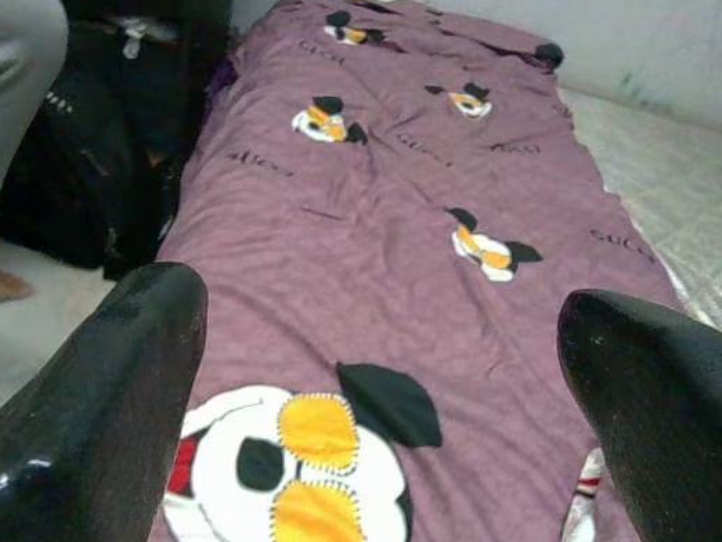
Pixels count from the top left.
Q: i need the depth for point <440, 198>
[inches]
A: 30.9 in
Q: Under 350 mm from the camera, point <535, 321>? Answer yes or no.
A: No
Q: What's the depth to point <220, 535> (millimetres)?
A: 374 mm
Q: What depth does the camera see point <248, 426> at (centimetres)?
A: 44.2 cm
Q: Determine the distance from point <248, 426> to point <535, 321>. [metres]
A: 0.347 m
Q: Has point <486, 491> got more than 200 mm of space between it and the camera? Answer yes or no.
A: Yes
